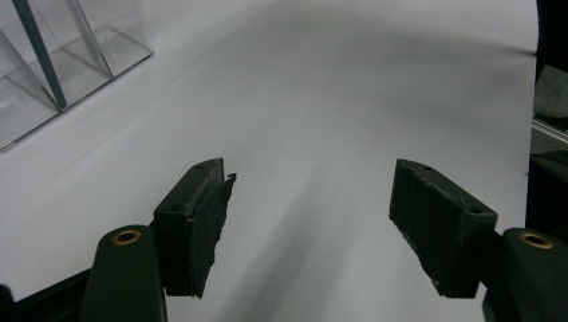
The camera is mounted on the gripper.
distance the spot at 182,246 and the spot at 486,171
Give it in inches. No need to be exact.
approximately 9 in
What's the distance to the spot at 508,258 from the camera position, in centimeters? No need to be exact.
approximately 6 cm
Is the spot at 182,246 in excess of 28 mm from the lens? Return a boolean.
true
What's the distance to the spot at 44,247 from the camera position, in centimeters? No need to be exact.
approximately 14 cm
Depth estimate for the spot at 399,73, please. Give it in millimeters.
approximately 258 mm
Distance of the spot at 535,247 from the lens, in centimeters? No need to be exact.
approximately 6 cm
